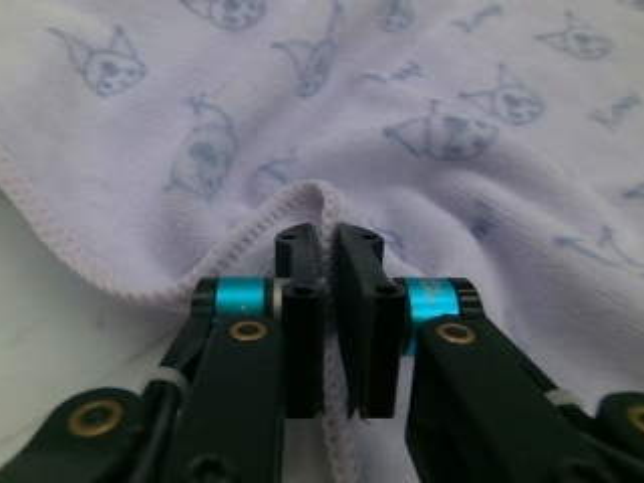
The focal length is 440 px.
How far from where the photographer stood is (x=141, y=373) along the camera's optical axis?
0.319 ft

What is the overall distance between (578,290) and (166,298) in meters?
0.09

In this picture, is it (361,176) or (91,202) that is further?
(361,176)

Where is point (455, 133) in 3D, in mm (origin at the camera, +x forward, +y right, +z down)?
(129, 38, -31)

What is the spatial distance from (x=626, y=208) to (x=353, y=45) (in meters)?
0.10

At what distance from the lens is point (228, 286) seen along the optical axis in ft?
0.26

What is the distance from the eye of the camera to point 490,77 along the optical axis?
0.16 meters

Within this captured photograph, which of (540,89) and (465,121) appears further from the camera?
(540,89)

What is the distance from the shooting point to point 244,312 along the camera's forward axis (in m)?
0.08

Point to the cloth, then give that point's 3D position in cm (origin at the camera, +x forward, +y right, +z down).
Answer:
(459, 121), at (13.3, 4.0, -3.5)

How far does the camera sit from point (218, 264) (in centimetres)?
9.1

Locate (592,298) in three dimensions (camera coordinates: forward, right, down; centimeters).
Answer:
(10.4, 6.0, 1.3)

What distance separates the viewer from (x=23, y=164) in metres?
0.09

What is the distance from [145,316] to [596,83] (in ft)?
0.59

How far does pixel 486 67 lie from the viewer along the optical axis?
0.17 m

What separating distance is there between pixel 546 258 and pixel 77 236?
0.10 metres

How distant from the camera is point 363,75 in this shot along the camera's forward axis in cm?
15.2

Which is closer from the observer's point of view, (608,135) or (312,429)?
(312,429)
